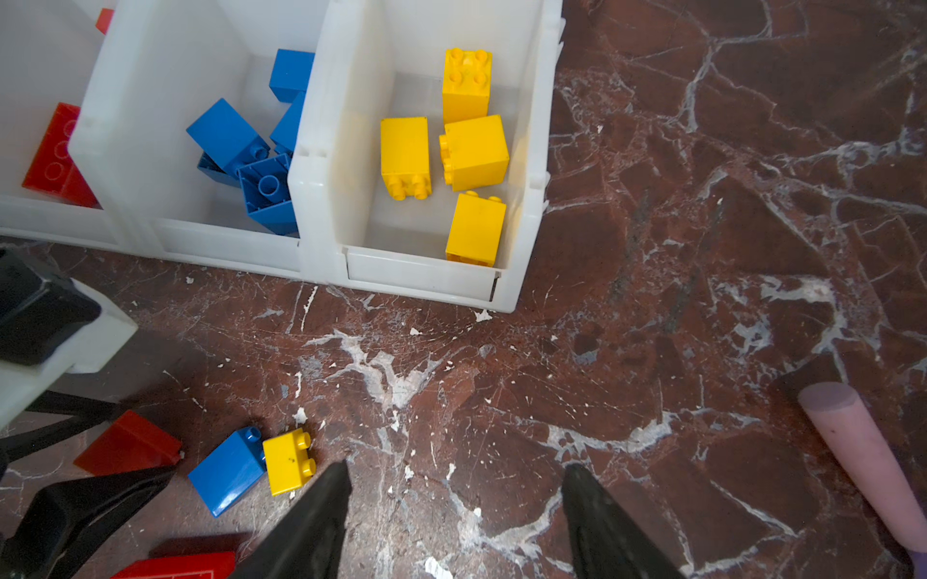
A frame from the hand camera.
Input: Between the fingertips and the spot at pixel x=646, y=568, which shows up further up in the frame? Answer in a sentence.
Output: The fingertips are further up in the frame.
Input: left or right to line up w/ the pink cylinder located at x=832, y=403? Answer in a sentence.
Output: Relative to my fingers, the pink cylinder located at x=832, y=403 is on my right.
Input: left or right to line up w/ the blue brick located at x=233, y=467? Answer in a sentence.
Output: Relative to my fingers, the blue brick located at x=233, y=467 is on my left.
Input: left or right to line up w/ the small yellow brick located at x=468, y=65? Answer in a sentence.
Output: Relative to my fingers, the small yellow brick located at x=468, y=65 is on my right.
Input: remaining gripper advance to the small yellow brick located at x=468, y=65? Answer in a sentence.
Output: The axial distance from the jaws to the small yellow brick located at x=468, y=65 is 0.198 meters.
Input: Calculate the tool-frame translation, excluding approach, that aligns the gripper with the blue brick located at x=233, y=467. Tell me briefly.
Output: Move 0.136 meters left and 0.098 meters down.
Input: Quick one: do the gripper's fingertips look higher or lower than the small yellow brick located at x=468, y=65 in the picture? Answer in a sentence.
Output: In the picture, the gripper's fingertips appear lower than the small yellow brick located at x=468, y=65.
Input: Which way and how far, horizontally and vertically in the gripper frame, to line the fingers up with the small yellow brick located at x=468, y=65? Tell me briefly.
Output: Go 0.014 meters right and 0.116 meters up.
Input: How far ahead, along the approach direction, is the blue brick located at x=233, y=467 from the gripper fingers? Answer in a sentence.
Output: For the fingertips to be even with the blue brick located at x=233, y=467, the arm must advance 0.077 meters.
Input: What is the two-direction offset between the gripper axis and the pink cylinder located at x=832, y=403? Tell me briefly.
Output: Shift 0.226 meters right and 0.054 meters down.
